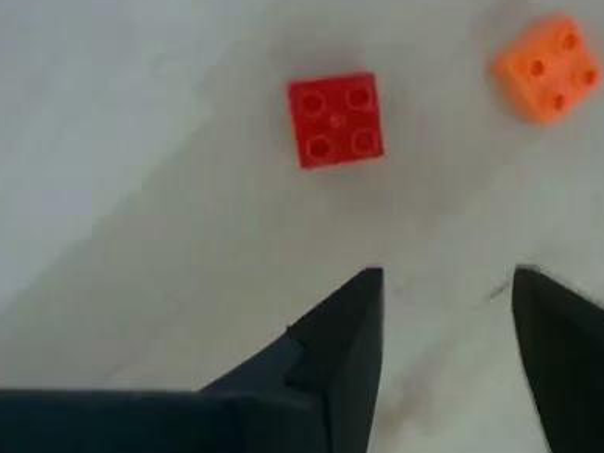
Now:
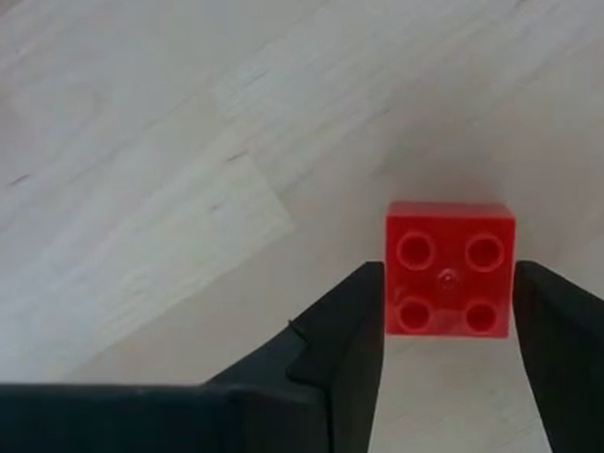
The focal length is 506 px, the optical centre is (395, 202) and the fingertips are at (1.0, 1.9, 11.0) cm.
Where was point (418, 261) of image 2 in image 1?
[314, 110]
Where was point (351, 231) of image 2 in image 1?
[259, 105]
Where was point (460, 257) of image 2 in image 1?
[342, 104]
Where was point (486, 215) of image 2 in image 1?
[355, 75]
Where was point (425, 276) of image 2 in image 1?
[321, 120]
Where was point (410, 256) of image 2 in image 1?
[308, 108]
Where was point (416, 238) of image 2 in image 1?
[310, 95]
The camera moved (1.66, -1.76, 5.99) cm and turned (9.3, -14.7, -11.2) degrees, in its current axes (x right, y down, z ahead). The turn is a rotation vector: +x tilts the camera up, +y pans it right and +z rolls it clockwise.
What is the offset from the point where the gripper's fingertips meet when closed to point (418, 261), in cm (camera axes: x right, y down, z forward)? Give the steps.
Match in image 1: (314, 110)
Lens distortion: small
Without the rotation = (314, 110) rotated by (-9.3, 14.7, 11.2) degrees = (455, 192)
Shift in y = 192 - 261 = -69 px
Pixels from centre = 192 - 202 = -10 px
Depth = (focal length * move down - pixels from centre * move ahead) / shift = (506 * (-1.76) - (-10) * 5.99) / (-69) = (-890.56 - (-59.9)) / (-69) = -830.66 / (-69) = 12.0 cm
Right of the camera = (x - centre x) * depth / focal length = (418 - 395) * 12.0 / 506 = 0.5 cm
Down from the camera = (y - centre y) * depth / focal length = (261 - 202) * 12.0 / 506 = 1.4 cm
From the fingertips = (right, down, depth) - fingertips = (0.5, 1.4, 12.0) - (1.0, 1.9, 11.0) = (-0.5, -0.5, 1.0) cm
Would closing now pinch that exact spot? maybe
